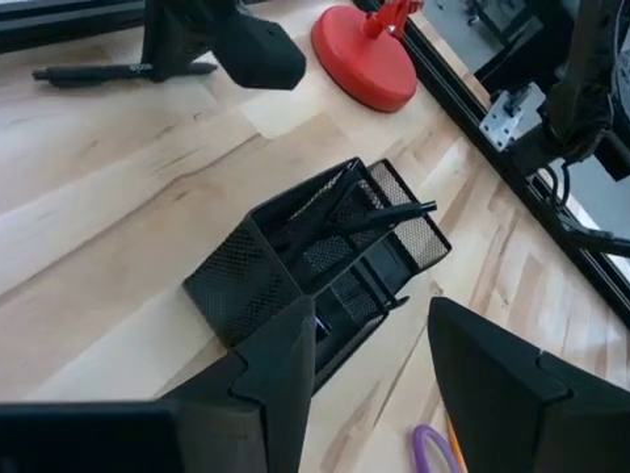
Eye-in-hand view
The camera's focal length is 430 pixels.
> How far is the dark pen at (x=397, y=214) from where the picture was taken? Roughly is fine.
27 centimetres
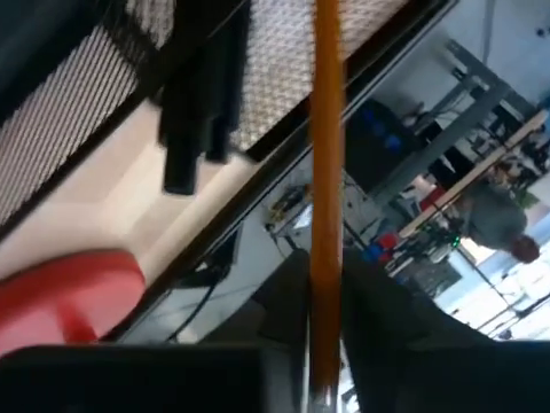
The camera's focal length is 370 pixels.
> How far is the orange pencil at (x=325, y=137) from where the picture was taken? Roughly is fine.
8 centimetres
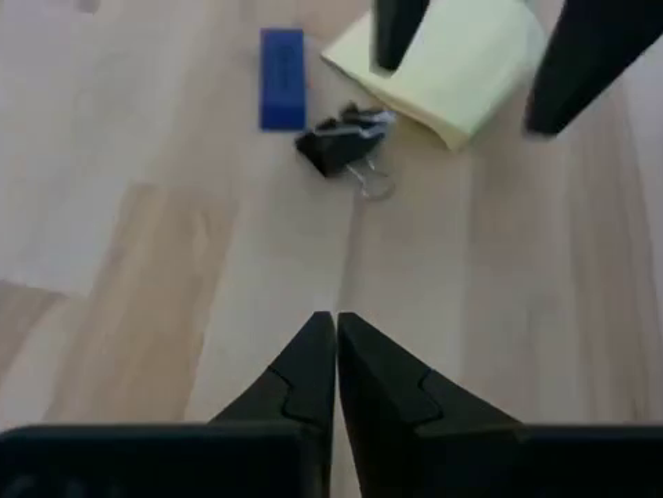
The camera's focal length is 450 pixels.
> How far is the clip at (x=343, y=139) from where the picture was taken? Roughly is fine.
18 centimetres
